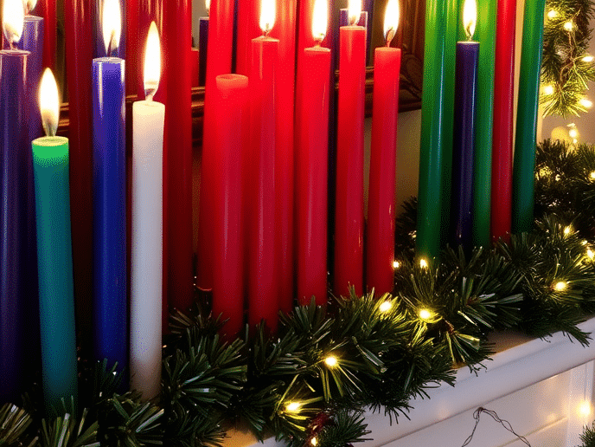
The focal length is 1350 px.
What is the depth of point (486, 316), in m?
0.962
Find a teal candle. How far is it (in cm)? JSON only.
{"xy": [54, 250], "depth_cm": 78.4}
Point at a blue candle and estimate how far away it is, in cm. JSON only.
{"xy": [110, 200], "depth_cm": 80.0}
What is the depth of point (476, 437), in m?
1.123
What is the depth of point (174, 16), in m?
0.886
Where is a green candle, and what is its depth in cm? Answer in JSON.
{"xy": [431, 110], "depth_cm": 102.6}
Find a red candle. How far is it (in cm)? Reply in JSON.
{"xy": [80, 100], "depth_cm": 86.4}
